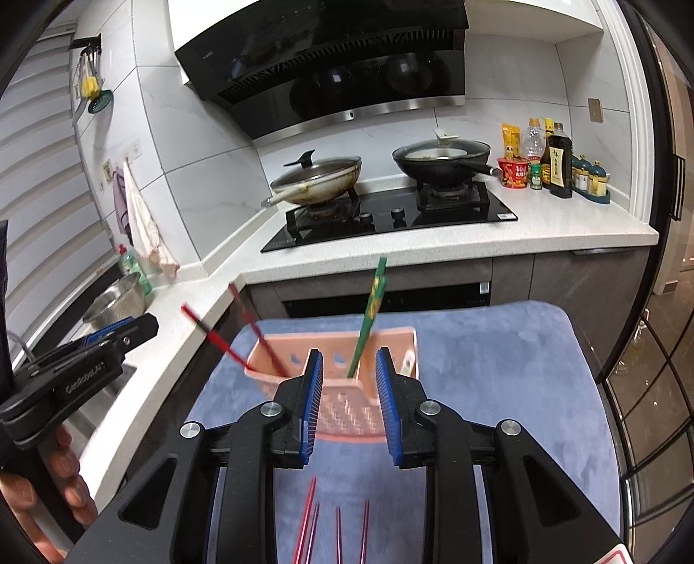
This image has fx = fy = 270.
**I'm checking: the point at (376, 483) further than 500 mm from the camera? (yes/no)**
No

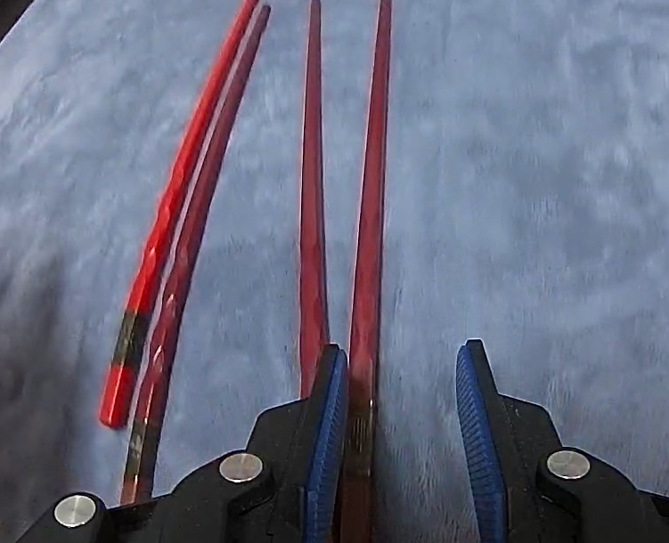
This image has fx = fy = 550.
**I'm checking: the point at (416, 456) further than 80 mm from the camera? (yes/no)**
Yes

